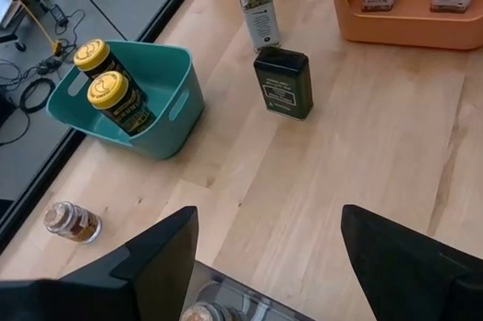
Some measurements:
Point the gripper at the small jar at pixel (70, 221): going by the camera picture, up or down? In the picture, down.
How much approach distance remains between the fingertips and the teal plastic tray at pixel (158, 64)? 367 millimeters or so.
left or right for the teal plastic tray Left, judging by the image.
up or down in the cam view to aim at the teal plastic tray Up, toward the teal plastic tray.
left or right of the gripper, the small jar at pixel (70, 221)? I'd say left.
